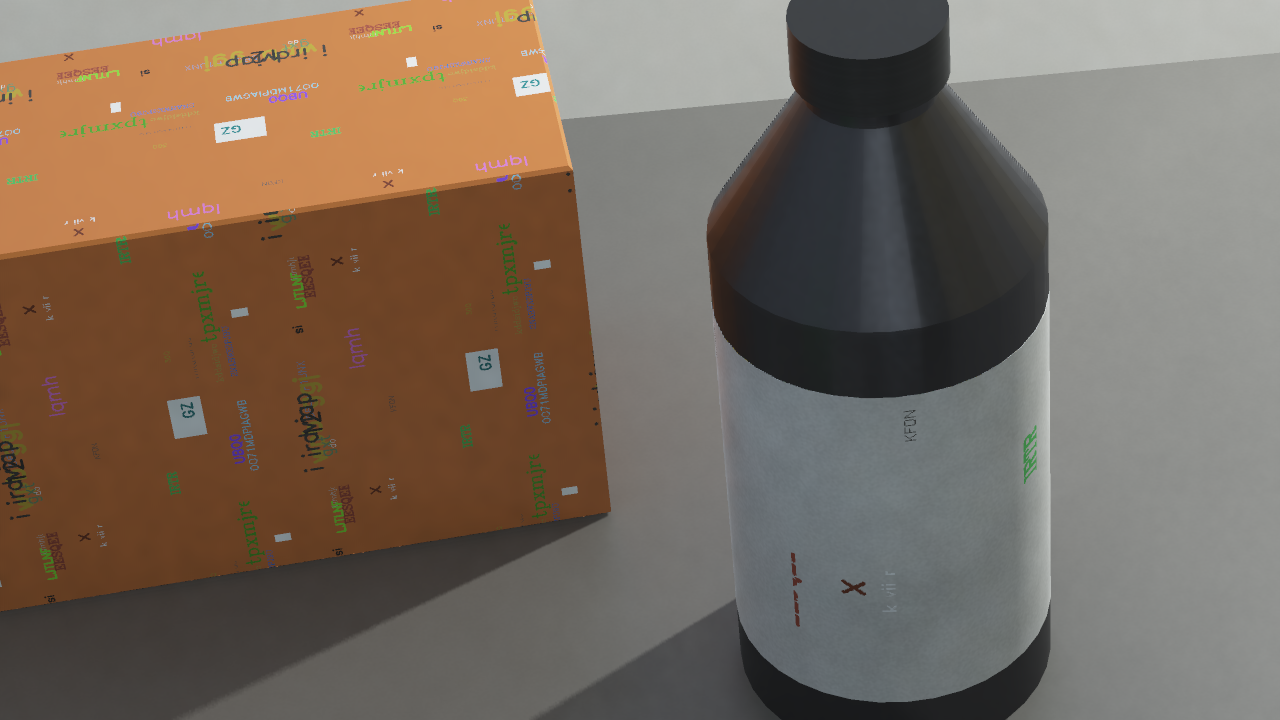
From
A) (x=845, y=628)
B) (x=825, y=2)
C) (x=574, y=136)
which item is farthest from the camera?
(x=574, y=136)

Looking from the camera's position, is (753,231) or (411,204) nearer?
(753,231)

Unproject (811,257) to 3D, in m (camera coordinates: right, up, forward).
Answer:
(0.032, 0.019, 0.662)

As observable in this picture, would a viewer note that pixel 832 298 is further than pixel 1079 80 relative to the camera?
No

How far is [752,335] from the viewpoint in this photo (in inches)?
26.63

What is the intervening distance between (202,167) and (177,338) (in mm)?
36

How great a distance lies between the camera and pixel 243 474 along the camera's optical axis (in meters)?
0.772

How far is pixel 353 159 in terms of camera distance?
2.434 feet

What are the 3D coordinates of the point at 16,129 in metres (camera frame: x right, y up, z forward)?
(-0.133, 0.049, 0.759)

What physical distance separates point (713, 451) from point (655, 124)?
128mm

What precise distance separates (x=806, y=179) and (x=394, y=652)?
0.166 metres

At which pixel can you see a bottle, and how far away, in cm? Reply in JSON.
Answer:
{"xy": [884, 384], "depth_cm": 66.9}

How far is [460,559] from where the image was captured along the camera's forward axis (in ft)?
2.586

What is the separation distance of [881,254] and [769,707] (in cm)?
12.7

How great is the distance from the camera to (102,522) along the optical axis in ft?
2.540

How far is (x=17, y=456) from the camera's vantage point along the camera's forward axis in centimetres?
75.9

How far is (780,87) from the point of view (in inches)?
45.98

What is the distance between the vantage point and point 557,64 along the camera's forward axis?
1158 millimetres
